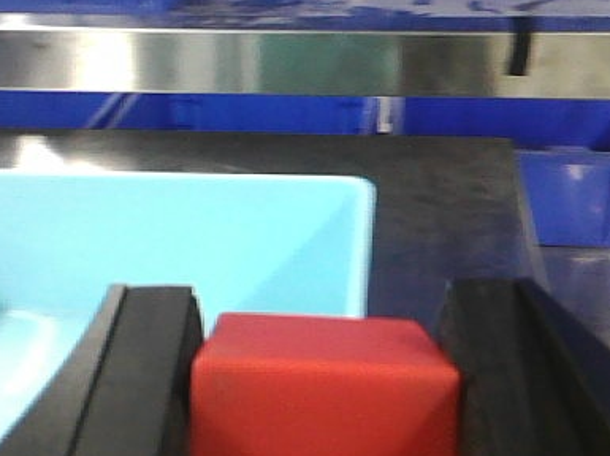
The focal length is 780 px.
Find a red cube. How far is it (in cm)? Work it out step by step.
Position in the image: (325, 417)
Opposite edges: (190, 420), (457, 420)
Apparent span = 457 − 190 = 267 px
Real span ≈ 3.3 cm
Depth = focal length × real span ÷ apparent span = 780 × 3.3 ÷ 267 = 9.6 cm
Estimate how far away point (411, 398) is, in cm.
9.9
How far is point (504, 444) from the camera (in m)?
0.082
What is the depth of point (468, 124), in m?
1.367
